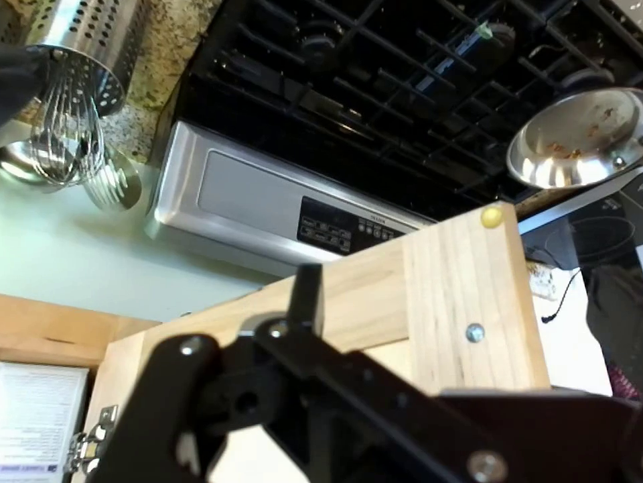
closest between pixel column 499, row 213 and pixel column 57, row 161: pixel column 499, row 213
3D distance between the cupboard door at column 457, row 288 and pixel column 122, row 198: 565 mm
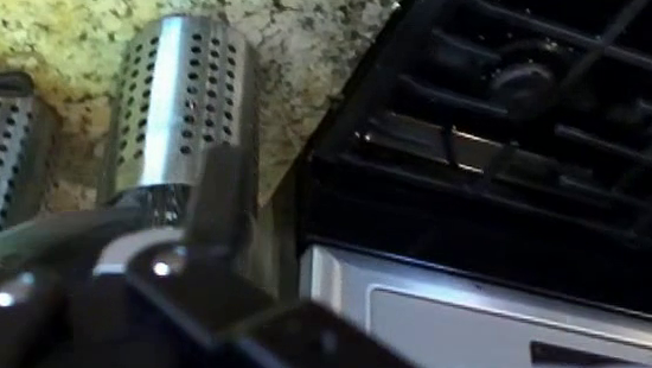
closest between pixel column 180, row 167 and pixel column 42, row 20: pixel column 180, row 167
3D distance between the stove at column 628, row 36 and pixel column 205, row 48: 356 mm
